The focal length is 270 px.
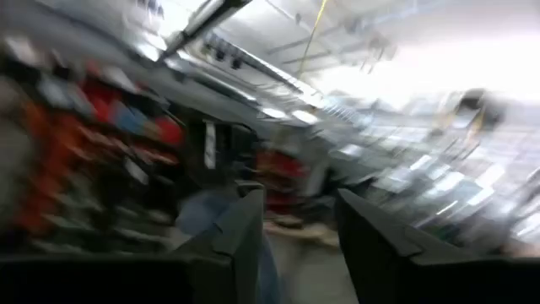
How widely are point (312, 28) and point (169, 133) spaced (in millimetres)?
2315

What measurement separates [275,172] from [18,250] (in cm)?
442.8

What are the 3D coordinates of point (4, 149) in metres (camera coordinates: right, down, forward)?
(-2.134, -0.040, 2.168)

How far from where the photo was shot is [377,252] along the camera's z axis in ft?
0.231

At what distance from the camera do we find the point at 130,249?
2.078 meters

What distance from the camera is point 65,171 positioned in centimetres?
207.0

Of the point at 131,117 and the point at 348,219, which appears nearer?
the point at 348,219

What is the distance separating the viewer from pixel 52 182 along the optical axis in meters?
2.121

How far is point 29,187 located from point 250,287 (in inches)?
111.43

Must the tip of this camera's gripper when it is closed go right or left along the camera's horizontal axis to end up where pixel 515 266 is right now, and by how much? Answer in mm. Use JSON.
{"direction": "right", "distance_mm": 21}

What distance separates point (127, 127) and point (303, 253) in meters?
2.296

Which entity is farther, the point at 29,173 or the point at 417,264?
the point at 29,173

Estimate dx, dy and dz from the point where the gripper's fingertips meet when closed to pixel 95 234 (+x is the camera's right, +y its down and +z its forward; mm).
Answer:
(-1320, 582, 1914)

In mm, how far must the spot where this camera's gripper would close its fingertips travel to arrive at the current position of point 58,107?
2692

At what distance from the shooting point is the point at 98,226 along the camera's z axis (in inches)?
79.75

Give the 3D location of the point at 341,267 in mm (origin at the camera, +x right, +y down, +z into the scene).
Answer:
(1128, 1808, 4343)

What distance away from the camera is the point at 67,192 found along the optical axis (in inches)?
80.44

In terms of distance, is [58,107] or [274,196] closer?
[58,107]

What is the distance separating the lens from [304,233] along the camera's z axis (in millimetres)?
2885

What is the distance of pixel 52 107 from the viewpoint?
7.088 feet

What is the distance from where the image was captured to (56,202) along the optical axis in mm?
2030

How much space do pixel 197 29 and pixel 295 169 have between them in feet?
13.480

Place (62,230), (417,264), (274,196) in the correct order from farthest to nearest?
(274,196) > (62,230) > (417,264)

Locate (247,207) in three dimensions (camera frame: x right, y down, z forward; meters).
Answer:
(-0.007, 0.017, 0.085)

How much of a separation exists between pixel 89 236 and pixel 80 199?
0.933ft

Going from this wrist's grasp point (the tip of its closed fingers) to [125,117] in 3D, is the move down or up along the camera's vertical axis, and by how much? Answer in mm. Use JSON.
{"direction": "up", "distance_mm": 290}

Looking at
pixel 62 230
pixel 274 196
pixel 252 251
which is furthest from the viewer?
pixel 274 196
